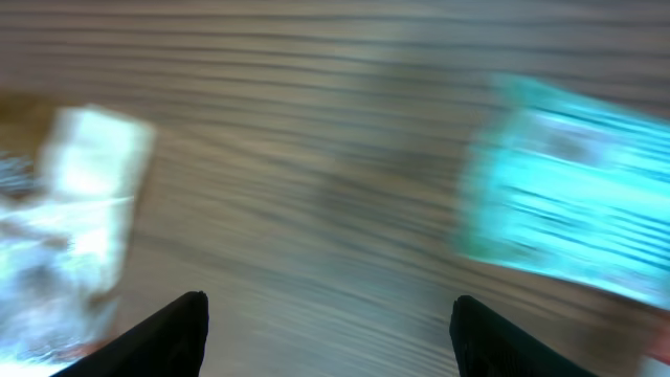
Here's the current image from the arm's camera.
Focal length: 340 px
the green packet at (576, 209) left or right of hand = right
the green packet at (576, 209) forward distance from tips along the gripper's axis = 0.045 meters
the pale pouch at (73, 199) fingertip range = 0.173 meters
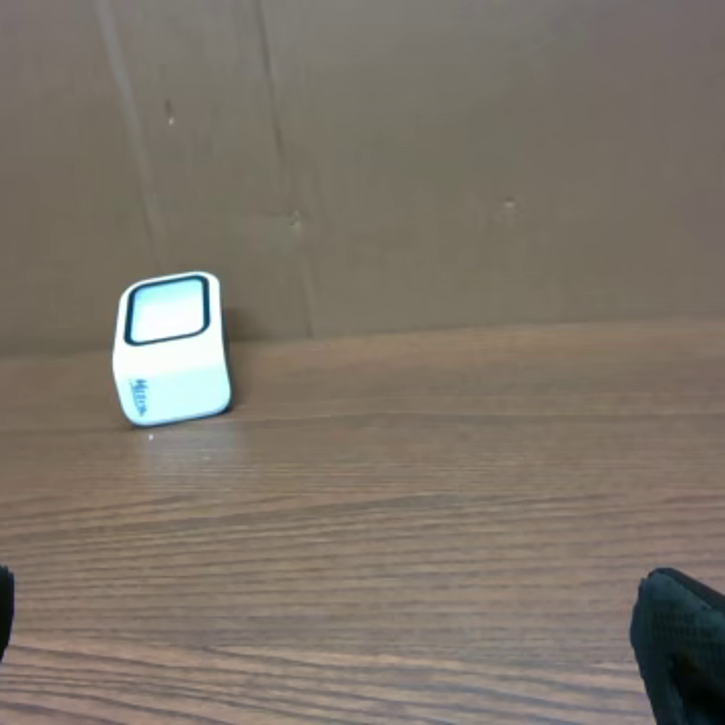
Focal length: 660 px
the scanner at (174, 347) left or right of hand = left
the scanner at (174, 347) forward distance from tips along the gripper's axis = 0.401 meters
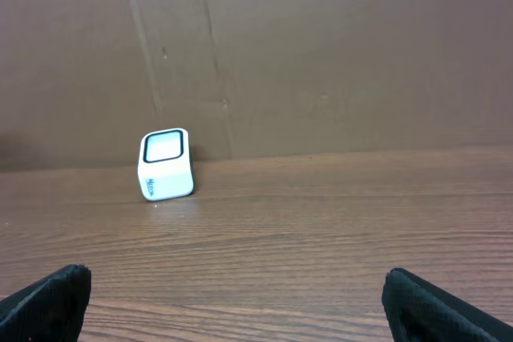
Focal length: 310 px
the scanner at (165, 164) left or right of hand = left
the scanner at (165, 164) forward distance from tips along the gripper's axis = 0.391 meters
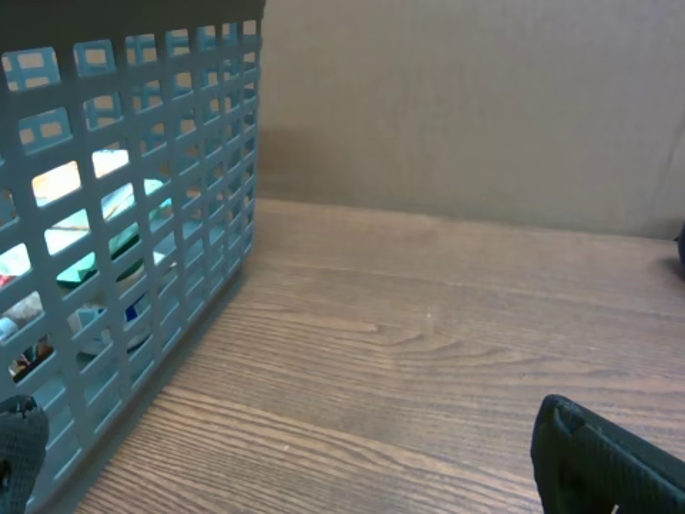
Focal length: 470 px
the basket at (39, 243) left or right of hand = left
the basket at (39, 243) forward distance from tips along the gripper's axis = 0.108 meters
